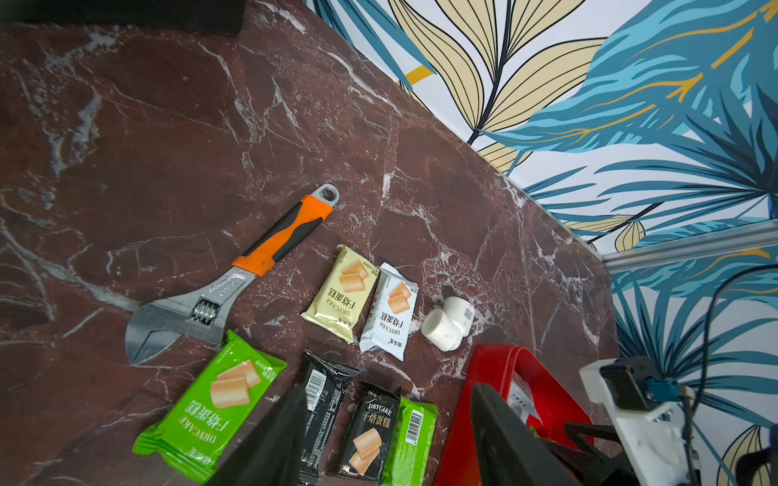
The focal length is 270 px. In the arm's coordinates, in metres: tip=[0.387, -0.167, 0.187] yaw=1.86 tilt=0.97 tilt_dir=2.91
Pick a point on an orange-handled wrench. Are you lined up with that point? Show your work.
Orange-handled wrench: pixel (236, 277)
Going straight down, the gripper lands at: (272, 366)
Offset right in the image ≈ -0.035 m
Offset up in the image ≈ 0.064 m
Image right, in the arm's axes = (cos(yaw), sin(yaw)) = (cos(1.86), sin(1.86)) = (-0.285, 0.958)
Image up, in the arm's axes = (-sin(yaw), cos(yaw)) = (-0.958, -0.285)
Move = offset right × image right + offset up × image up = -0.035 × (-0.285, 0.958) + 0.064 × (-0.958, -0.285) = (-0.051, -0.052) m
Target = tip + move = (0.387, -0.167) + (-0.051, -0.052) = (0.336, -0.219) m
Distance to move = √((-0.051)² + (-0.052)²) = 0.073 m
Lined up (within 0.02 m)? 0.073 ≥ 0.02, so no
